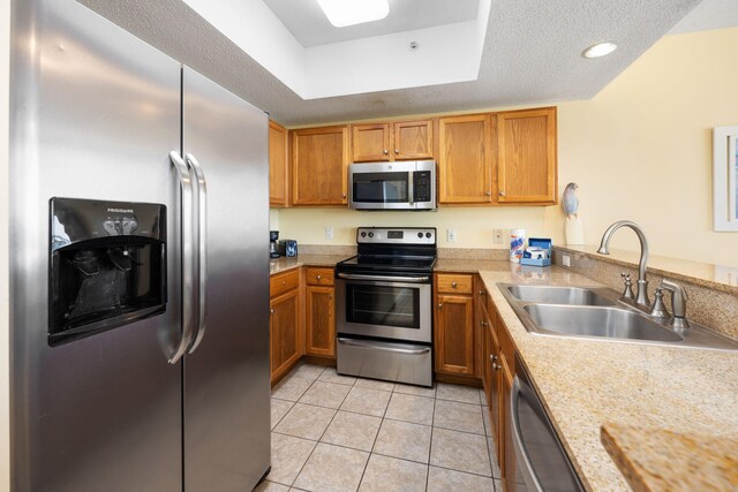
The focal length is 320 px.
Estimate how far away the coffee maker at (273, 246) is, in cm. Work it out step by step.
Edge pixels: (274, 230), (273, 258)
True size ≈ 27.6 cm
Apparent size = √((274 − 273)² + (258 − 230)²) = 28 px
Distance from the camera = focal length × true size / apparent size = 320 × 27.6 / 28 = 315.4 cm
